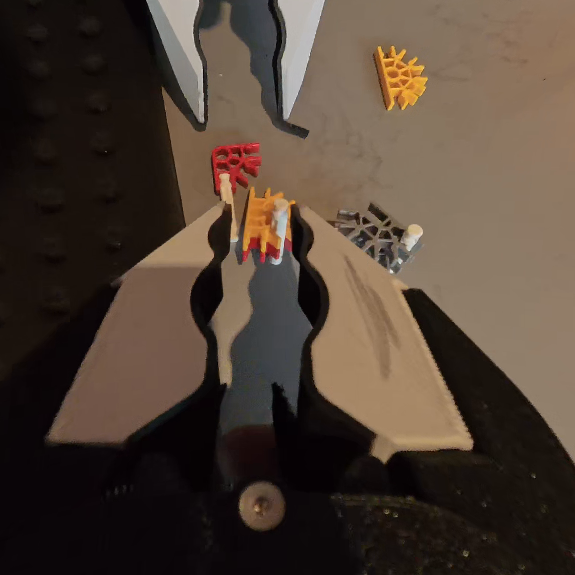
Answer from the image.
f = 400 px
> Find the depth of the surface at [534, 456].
2.6 in
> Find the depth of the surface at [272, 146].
7.7 in
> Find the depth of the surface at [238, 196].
7.3 in
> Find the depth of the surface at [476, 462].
2.6 in
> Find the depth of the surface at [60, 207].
6.1 in
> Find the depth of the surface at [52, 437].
2.5 in
